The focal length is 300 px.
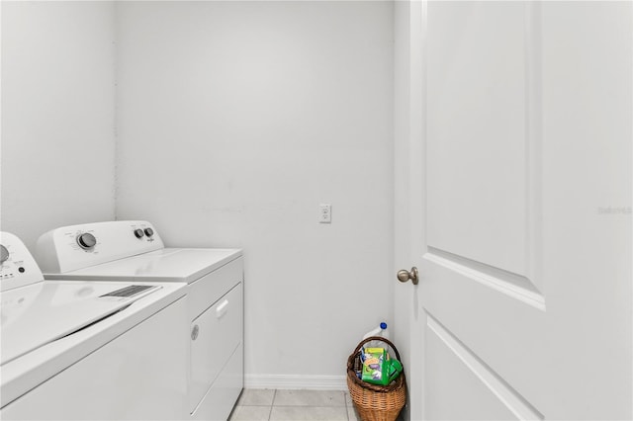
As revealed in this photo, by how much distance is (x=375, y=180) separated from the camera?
1.79 metres

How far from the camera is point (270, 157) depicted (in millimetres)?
1798

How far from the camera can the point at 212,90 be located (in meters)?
1.80

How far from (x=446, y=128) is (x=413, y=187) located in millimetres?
263

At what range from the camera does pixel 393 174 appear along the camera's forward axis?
1784mm

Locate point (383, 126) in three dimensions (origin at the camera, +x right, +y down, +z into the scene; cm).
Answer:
(40, -50, 178)

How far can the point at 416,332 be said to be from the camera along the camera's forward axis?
100 cm

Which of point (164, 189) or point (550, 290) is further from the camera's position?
point (164, 189)

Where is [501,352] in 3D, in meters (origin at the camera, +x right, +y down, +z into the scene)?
(0.35, 0.27, 0.57)

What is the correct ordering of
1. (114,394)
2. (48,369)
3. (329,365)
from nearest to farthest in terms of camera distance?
(48,369), (114,394), (329,365)

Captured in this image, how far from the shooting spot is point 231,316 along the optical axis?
1535 millimetres

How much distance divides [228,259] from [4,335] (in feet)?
3.04

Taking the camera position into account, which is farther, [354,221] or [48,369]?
[354,221]

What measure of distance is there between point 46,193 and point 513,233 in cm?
181

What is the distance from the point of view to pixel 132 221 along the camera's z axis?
5.28ft

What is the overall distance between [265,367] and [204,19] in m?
2.11

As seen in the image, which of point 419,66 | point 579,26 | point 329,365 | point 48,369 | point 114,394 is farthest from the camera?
point 329,365

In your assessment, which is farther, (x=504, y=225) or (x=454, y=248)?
(x=454, y=248)

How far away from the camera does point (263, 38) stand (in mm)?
1793

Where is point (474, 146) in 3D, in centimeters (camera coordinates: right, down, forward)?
(35, -14, 66)

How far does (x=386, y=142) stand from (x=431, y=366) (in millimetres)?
1241

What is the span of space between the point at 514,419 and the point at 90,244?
1.55 m

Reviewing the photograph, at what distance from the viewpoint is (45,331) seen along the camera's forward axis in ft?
2.01
